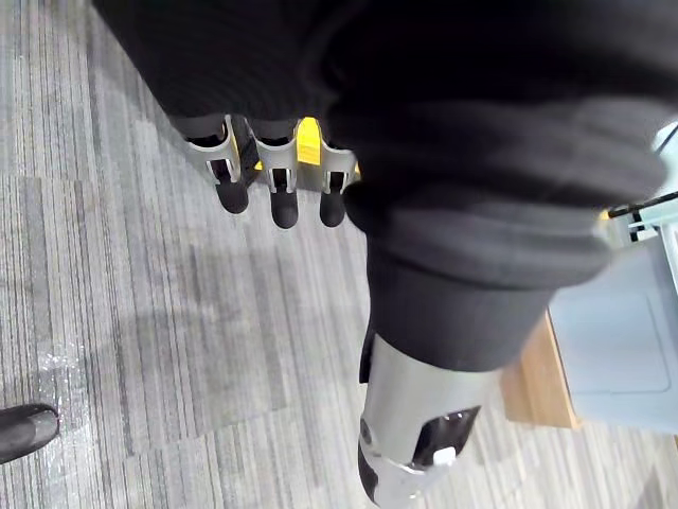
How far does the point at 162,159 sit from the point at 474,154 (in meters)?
0.686

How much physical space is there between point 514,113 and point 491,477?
116.4 centimetres

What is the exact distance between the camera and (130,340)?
1.697 feet

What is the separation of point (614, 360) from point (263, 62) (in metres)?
1.217

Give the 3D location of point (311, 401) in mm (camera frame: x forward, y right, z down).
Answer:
(662, -71, 279)

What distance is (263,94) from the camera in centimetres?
7.4

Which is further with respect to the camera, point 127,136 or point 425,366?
point 127,136

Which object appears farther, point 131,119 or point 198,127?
point 131,119

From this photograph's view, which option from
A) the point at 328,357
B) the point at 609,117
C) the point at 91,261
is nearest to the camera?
the point at 609,117

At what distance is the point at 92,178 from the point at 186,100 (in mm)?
597

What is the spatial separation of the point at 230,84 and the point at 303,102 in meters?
0.017

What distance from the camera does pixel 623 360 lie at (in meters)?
0.908

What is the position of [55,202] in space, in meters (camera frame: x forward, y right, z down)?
(0.504, -0.459, -0.102)

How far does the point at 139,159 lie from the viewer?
1.892 feet

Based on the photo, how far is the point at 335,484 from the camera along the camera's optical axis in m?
0.649

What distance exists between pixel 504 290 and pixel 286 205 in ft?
0.507

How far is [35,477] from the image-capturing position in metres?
0.429

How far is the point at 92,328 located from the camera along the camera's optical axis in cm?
49.6

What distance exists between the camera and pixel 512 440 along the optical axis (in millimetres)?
1044

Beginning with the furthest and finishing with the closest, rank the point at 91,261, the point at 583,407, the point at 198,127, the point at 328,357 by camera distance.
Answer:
the point at 583,407 → the point at 328,357 → the point at 91,261 → the point at 198,127

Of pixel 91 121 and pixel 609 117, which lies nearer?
pixel 609 117

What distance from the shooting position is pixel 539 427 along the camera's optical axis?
1168 mm

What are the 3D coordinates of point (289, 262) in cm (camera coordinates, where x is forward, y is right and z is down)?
(70.8, -12.6, -0.8)
